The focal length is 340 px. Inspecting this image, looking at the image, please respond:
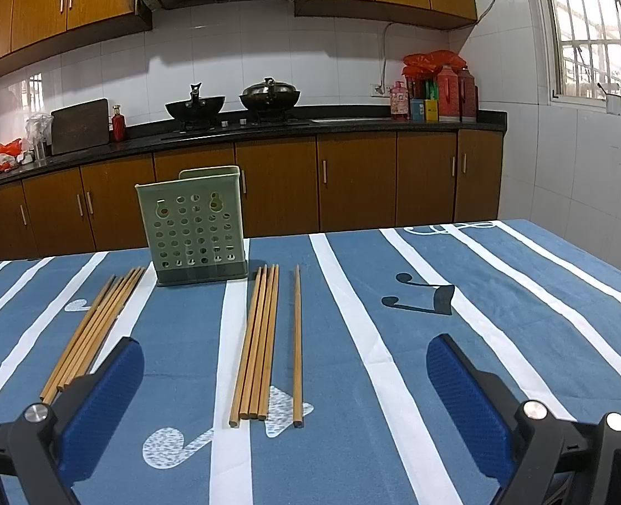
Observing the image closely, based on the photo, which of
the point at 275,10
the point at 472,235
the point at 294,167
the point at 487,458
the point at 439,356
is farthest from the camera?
the point at 275,10

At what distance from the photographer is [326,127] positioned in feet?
4.937

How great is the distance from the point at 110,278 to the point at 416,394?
441mm

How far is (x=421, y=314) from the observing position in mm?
363

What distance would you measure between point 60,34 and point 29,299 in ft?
5.578

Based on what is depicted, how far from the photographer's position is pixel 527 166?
1.588m

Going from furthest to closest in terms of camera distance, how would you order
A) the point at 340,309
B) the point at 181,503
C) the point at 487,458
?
the point at 340,309, the point at 181,503, the point at 487,458

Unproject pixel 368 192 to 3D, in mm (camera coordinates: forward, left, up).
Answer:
(1667, -293, 298)

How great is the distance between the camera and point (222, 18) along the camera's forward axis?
1.648 m

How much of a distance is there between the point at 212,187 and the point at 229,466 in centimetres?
30.8

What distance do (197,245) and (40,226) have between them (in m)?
1.522

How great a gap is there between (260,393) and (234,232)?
0.228 m

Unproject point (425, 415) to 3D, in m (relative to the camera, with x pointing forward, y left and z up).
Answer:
(0.233, -0.091, -0.127)

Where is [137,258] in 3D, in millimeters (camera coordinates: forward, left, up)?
(516, 286, -12)

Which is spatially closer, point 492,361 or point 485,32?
point 492,361

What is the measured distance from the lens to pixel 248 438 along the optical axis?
0.719 ft

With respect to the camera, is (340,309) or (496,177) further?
(496,177)

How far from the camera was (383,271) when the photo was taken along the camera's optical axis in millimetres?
464

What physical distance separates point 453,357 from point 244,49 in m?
2.115

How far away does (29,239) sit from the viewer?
1335mm

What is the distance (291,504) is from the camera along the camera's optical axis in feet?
0.557

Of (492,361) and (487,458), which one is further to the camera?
(492,361)

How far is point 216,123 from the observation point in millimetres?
1650
